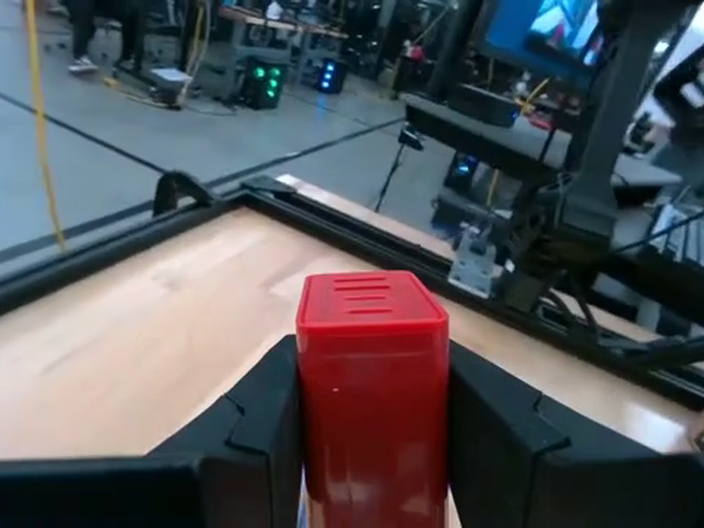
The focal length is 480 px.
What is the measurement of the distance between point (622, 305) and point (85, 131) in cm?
306.5

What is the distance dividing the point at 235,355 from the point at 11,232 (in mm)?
1848

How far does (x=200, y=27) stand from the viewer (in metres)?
4.02

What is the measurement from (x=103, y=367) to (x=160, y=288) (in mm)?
107

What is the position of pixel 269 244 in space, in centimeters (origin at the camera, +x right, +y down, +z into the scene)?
(-9.7, -2.3, 54.6)

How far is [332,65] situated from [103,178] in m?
4.09

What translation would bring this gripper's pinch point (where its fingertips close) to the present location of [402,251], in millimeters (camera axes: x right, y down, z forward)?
(61, -36, 508)

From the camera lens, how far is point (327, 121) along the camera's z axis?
5050mm

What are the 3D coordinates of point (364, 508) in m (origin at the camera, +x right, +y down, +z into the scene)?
(0.002, 0.045, 0.088)

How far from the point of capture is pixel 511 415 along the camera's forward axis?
0.07 meters

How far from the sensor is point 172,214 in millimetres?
498

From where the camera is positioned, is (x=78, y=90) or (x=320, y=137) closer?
(x=78, y=90)

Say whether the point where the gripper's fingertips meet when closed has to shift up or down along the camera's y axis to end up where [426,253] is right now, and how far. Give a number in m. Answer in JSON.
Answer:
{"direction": "up", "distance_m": 0.034}

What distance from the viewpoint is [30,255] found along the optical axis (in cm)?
166.0

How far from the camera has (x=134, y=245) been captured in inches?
17.25

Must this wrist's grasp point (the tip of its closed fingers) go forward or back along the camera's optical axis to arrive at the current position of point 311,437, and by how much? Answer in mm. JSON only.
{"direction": "back", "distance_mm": 25}

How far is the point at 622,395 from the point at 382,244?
309 millimetres

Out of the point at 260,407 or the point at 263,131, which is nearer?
the point at 260,407

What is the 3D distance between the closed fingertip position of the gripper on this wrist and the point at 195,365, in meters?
0.27

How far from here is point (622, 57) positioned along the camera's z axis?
490 mm

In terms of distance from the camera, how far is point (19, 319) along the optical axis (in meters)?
0.33

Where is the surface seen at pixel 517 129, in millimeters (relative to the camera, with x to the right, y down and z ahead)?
(341, -279, 1013)

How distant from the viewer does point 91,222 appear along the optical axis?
1981 millimetres

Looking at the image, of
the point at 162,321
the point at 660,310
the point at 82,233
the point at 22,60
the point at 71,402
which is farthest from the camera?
the point at 22,60

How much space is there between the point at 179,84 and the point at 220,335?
154.28 inches

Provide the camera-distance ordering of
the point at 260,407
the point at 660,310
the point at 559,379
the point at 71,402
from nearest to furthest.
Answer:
1. the point at 260,407
2. the point at 71,402
3. the point at 559,379
4. the point at 660,310

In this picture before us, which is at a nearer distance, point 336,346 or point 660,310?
point 336,346
